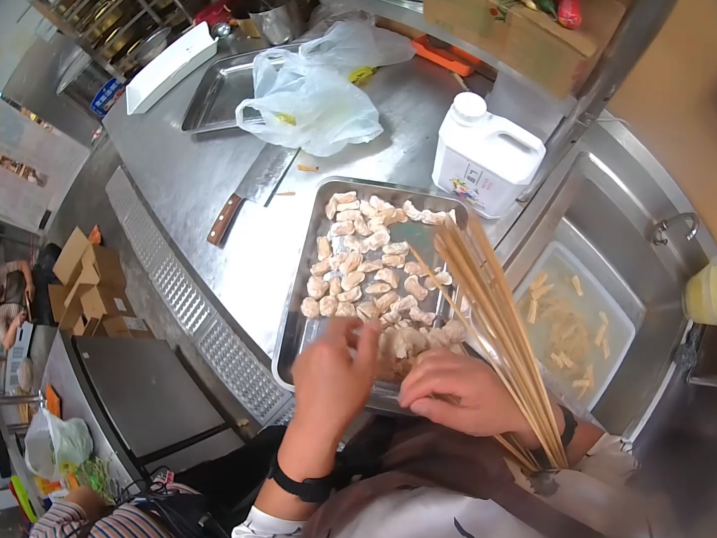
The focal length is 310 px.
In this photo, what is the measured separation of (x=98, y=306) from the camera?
1.36 m

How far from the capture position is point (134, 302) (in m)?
1.70

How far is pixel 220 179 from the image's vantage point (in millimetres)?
672

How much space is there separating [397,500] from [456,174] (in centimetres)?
45.9

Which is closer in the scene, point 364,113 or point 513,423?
point 513,423

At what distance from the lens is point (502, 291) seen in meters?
0.27

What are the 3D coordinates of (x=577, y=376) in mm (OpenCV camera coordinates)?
(559, 271, 599)

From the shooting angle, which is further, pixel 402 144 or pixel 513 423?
pixel 402 144

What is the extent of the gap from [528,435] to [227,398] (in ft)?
5.36

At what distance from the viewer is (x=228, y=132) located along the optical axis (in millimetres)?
686

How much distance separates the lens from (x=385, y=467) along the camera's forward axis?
30.0 centimetres

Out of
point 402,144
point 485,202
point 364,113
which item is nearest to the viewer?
point 485,202

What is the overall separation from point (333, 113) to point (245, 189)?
25.8 cm

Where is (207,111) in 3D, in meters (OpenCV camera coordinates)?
(-0.436, -0.456, 0.721)

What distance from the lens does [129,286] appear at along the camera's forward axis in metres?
1.74

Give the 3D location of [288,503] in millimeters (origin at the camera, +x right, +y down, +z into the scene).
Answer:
(-76, 246, 247)

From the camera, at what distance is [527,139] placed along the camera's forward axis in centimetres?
33.4

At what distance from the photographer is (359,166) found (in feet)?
2.00

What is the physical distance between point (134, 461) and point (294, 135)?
1.10 m

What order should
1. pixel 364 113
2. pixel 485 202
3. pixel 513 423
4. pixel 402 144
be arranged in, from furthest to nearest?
pixel 402 144 > pixel 364 113 > pixel 485 202 > pixel 513 423

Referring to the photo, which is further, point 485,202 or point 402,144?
point 402,144

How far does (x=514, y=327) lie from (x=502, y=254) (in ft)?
1.05

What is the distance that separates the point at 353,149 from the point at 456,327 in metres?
0.43
